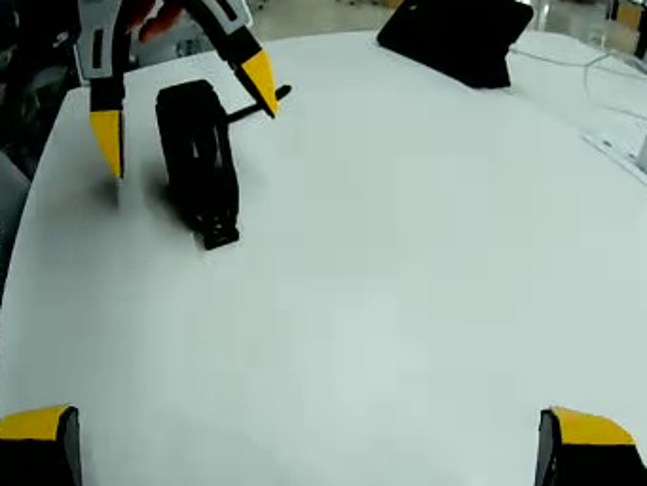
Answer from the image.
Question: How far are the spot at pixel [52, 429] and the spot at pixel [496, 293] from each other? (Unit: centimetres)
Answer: 23.0

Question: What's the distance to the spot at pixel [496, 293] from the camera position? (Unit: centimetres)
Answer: 22.8

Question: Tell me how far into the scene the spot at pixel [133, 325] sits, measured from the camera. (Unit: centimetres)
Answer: 20.8

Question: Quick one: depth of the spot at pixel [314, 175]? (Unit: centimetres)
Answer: 31.1

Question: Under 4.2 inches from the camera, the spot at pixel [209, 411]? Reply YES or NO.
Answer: NO.

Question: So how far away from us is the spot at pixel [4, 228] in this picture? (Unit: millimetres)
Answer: 280

